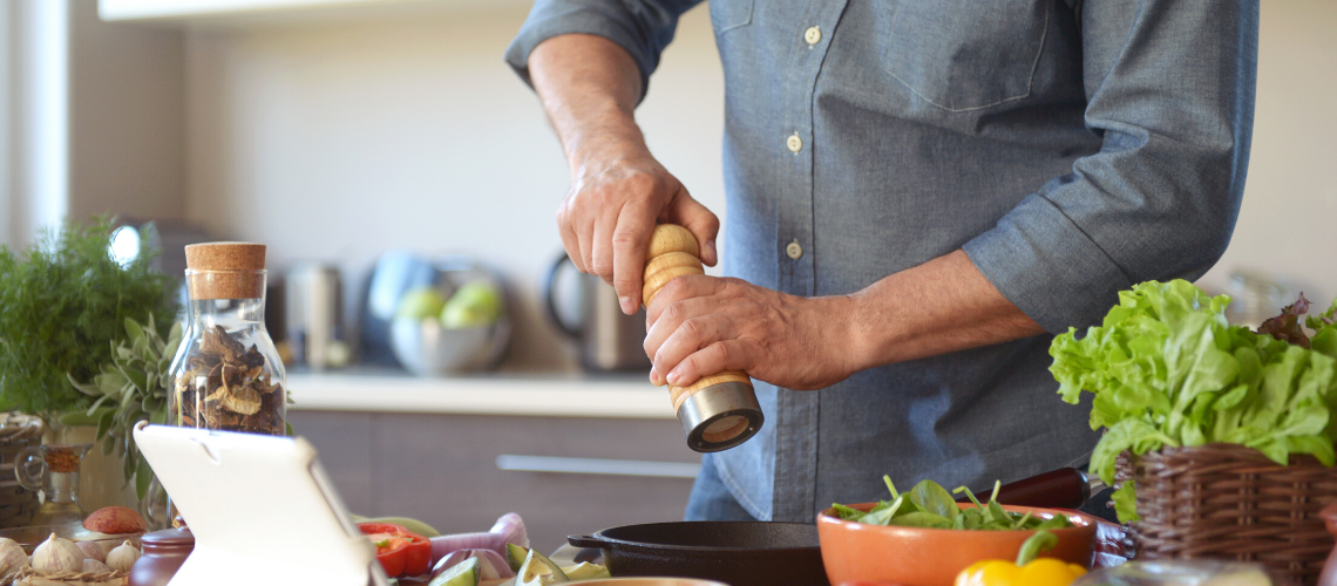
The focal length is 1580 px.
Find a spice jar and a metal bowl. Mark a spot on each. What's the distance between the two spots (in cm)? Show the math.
Spice jar: pixel (226, 346), depth ≈ 123.6 cm
Metal bowl: pixel (447, 346), depth ≈ 291.7 cm
Difference across the image ≈ 8.5 cm
Depth difference = 291.7 − 123.6 = 168.1 cm
Total distance = √(difference across the image² + depth difference²) = √(8.5² + 168.1²) = 168.3 cm
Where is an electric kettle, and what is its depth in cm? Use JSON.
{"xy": [597, 320], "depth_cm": 285.6}
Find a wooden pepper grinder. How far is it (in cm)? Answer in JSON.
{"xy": [708, 395], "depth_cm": 119.9}
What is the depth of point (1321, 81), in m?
2.72
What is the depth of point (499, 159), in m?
3.29
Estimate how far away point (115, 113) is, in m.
3.28
